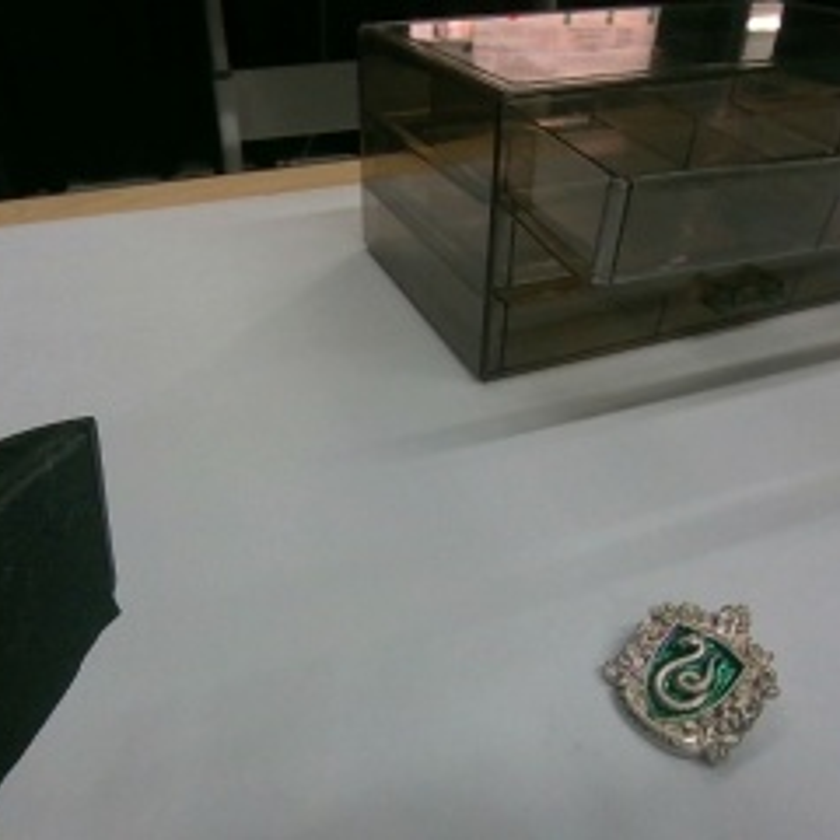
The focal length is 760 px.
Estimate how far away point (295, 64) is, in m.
1.732
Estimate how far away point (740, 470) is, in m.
0.256
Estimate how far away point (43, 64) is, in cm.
158.5
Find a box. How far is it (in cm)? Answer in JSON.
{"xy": [649, 194], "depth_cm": 19.2}
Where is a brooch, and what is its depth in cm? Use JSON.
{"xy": [691, 677], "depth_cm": 17.9}
